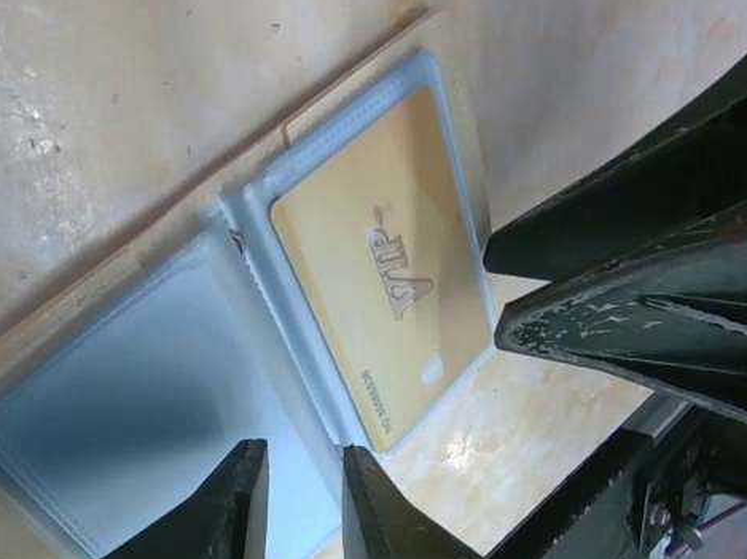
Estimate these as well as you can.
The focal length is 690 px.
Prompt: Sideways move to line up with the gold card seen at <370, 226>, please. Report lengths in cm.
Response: My estimate is 1.7 centimeters to the right.

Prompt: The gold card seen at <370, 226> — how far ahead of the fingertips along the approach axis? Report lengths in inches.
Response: 2.2 inches.

